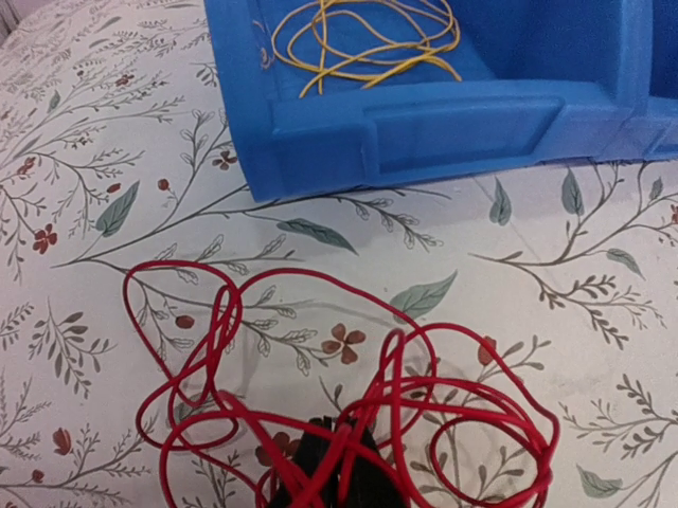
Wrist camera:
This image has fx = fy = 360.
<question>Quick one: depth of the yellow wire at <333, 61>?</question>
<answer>18.5 cm</answer>
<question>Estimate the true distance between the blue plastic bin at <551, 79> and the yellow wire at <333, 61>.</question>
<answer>11.7 cm</answer>
